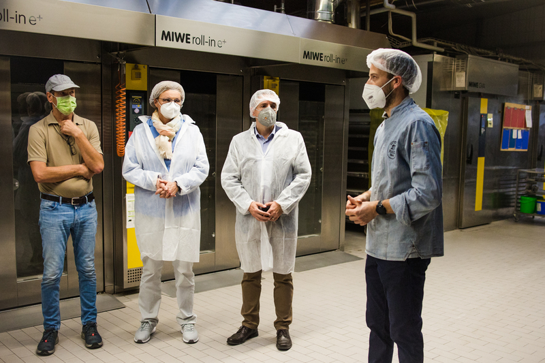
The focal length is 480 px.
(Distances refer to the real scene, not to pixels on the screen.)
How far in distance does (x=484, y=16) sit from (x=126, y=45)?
7.44 metres

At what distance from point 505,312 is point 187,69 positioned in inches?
137

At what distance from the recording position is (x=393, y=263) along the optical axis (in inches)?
82.6

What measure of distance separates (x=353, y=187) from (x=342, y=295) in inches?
130

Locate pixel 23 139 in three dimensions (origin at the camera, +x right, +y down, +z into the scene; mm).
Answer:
(-1923, -326, 3695)

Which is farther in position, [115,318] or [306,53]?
[306,53]

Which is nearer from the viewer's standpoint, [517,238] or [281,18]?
[281,18]

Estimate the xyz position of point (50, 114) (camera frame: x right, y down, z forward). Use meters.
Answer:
(-1.44, -0.44, 3.12)

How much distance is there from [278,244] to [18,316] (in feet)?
6.75

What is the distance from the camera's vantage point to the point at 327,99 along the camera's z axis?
5.60 meters

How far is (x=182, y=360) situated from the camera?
116 inches

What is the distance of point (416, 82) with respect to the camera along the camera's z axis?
88.5 inches

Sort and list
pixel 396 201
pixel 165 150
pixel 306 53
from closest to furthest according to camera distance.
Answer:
1. pixel 396 201
2. pixel 165 150
3. pixel 306 53

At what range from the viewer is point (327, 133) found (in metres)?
5.64

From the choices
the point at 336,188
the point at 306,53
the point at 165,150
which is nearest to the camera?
the point at 165,150

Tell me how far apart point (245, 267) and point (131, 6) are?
7.06 feet

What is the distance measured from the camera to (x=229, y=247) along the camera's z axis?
491 cm

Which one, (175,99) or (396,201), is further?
(175,99)

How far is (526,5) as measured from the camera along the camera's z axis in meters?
8.30

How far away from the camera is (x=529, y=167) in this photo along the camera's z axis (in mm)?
9117

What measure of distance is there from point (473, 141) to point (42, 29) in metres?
6.42

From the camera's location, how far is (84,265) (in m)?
3.12

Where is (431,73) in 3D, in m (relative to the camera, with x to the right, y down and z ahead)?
(2.28, -1.55, 6.86)
